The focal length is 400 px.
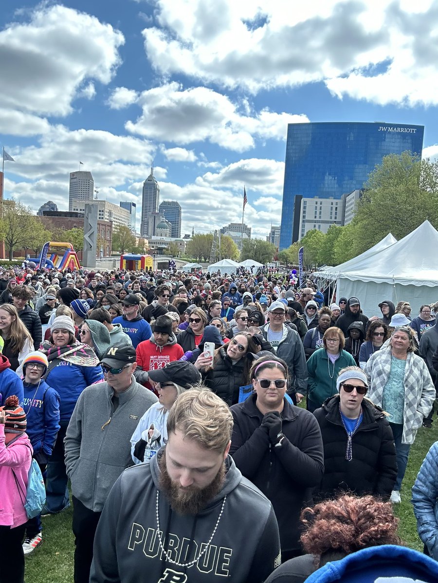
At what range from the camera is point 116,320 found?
6.88 metres

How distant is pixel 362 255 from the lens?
18688 millimetres

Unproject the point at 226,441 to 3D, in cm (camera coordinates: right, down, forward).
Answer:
(3, 62, 165)

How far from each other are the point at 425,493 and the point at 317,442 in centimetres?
75

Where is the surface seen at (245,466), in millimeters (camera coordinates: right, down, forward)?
(166, 1095, 2498)

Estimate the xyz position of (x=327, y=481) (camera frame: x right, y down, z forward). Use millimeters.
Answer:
(901, 1575, 3309)

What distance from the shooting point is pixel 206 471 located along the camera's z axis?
5.28 feet

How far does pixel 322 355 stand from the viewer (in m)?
5.39

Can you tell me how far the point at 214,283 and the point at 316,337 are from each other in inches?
433

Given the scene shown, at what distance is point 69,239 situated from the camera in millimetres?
79625

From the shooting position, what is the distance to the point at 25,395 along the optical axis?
387 centimetres

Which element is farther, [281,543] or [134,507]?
[281,543]

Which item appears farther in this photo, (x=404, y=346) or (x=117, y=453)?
(x=404, y=346)

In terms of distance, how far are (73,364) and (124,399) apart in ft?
4.76

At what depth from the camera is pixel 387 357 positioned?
15.9 ft

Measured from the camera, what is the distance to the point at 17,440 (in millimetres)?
3014

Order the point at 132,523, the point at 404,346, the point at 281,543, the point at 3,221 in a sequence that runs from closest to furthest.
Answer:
the point at 132,523
the point at 281,543
the point at 404,346
the point at 3,221

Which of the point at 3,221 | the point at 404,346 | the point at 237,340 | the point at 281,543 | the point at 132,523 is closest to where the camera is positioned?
the point at 132,523

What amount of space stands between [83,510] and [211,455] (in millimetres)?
1839

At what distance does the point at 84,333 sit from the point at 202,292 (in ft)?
28.8

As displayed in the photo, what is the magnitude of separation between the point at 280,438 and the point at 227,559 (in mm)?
907

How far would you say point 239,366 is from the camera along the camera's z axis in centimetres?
396

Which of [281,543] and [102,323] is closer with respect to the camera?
[281,543]
